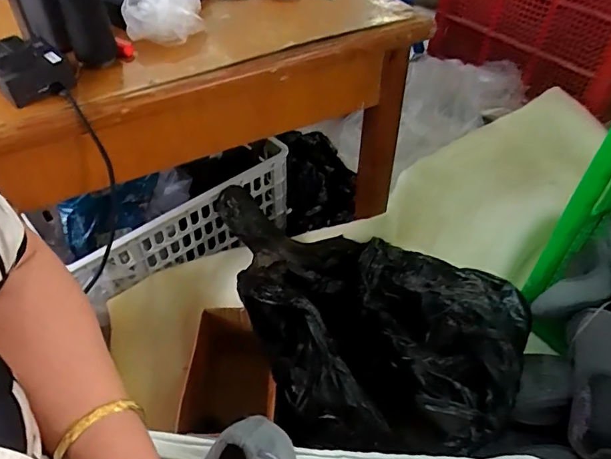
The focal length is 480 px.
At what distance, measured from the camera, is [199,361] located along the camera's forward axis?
0.838 metres

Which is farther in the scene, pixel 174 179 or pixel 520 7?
pixel 520 7

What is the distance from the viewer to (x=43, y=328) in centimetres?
29.5

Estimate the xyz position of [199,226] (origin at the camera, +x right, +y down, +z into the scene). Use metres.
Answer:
(-0.202, -0.005, 0.909)

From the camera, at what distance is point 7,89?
0.492m

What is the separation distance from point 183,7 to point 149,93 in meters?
0.137

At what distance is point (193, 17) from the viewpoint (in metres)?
0.601

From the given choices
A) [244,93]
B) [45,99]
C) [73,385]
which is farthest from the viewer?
[244,93]

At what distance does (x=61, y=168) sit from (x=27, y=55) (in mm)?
122

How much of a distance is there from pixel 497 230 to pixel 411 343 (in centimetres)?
54.0

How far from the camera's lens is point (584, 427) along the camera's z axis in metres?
0.732

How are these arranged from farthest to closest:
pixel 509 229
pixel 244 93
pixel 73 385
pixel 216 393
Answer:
pixel 509 229
pixel 216 393
pixel 244 93
pixel 73 385

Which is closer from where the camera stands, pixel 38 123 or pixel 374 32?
pixel 38 123

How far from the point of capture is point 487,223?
3.761 feet

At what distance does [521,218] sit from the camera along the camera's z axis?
3.732 feet

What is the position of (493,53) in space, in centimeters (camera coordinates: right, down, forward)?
(58.8, -55.2, 160.4)

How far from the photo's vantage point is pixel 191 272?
92.5 centimetres

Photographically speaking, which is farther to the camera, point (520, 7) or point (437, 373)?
point (520, 7)

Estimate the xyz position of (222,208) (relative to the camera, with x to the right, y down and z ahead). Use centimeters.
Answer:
(-15.3, -3.8, 87.6)

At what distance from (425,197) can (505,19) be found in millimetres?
725

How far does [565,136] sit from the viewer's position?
131.5 cm

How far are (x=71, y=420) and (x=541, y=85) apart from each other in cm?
155.5

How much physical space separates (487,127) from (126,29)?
0.998 meters
